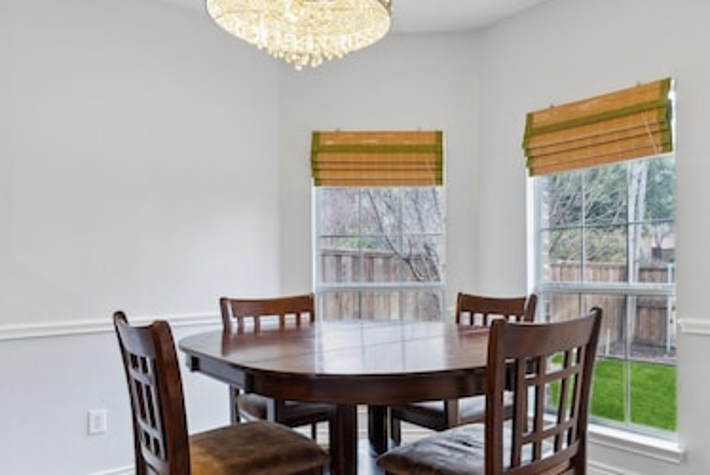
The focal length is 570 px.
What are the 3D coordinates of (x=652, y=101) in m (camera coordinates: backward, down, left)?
(-2.61, -0.65, -1.42)

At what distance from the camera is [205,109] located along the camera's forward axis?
11.4ft

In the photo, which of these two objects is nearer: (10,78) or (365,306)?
(10,78)

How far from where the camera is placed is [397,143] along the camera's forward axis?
11.7ft

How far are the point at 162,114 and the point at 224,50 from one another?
570mm

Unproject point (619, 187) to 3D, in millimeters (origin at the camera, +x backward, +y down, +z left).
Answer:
(-2864, -263, -1394)

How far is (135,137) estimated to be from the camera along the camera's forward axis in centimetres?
326

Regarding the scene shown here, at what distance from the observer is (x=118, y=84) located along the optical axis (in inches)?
127

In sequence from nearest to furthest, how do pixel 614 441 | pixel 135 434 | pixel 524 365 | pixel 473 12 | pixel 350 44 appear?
pixel 524 365, pixel 135 434, pixel 350 44, pixel 614 441, pixel 473 12

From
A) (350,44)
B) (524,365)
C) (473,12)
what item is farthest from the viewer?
(473,12)

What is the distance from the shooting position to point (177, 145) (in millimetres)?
3382

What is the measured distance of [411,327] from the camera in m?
2.32

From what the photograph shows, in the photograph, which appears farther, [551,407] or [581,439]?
[551,407]

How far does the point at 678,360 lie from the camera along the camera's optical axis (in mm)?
2516

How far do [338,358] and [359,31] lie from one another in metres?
1.22

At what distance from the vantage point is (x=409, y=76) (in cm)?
364

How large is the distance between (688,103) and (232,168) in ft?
8.18

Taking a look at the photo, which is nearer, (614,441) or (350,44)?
(350,44)

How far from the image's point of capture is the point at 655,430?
269cm

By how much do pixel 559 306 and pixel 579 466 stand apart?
180 cm

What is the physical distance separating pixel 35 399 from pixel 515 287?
2.56 m

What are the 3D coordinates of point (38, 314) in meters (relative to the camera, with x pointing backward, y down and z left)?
(-2.94, 0.38, 1.51)

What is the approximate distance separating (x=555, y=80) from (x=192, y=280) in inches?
92.0
